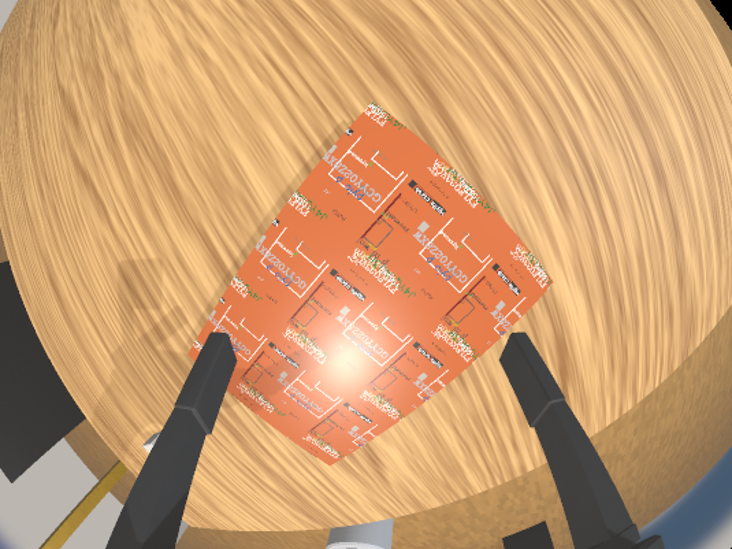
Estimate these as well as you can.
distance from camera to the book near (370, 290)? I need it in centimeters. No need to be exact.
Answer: 17 cm
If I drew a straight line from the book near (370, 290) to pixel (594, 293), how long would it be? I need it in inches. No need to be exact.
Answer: 7 in
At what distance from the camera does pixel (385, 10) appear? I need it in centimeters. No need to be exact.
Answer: 14 cm
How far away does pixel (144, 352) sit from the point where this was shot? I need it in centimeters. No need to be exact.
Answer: 23 cm
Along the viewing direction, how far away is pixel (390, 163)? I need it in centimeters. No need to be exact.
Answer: 15 cm
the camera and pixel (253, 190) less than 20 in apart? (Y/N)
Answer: Y
